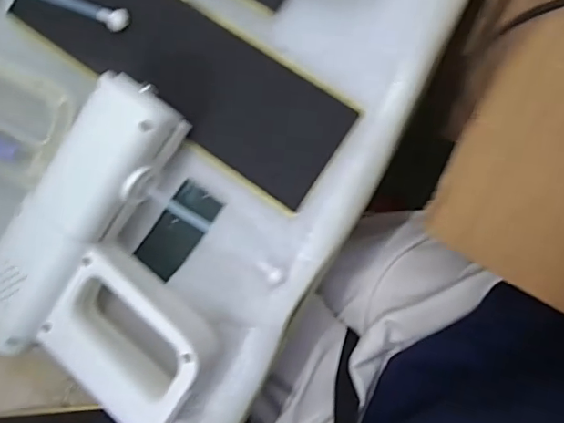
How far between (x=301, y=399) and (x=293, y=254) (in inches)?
7.34

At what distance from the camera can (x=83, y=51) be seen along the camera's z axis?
472mm

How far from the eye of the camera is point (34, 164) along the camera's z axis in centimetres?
43.7

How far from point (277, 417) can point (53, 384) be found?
213mm

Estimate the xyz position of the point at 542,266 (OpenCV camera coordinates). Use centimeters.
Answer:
(16.6, 3.5, 33.9)

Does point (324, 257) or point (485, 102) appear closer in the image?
point (485, 102)

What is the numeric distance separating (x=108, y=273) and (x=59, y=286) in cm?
3.8

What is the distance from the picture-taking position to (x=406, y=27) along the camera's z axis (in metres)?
0.394

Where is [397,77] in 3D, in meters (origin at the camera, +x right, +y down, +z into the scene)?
(0.087, -0.101, 0.401)

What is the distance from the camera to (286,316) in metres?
0.413

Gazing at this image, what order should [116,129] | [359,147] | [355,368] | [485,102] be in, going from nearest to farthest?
[485,102], [116,129], [359,147], [355,368]

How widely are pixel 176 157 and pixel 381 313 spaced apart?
9.83 inches

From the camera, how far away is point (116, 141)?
1.192 feet

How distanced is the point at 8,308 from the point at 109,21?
23.0 cm

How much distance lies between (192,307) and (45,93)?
8.33 inches

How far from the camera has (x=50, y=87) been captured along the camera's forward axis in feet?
1.434

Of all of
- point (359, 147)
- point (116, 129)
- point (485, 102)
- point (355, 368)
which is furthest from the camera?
point (355, 368)

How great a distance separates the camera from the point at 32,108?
43.3 cm

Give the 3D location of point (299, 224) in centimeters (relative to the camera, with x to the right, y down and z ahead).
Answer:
(1.4, 1.1, 41.4)

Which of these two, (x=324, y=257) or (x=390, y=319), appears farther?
(x=390, y=319)

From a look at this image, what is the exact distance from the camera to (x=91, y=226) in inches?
14.92

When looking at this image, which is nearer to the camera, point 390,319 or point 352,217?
point 352,217

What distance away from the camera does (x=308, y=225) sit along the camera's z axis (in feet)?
1.354
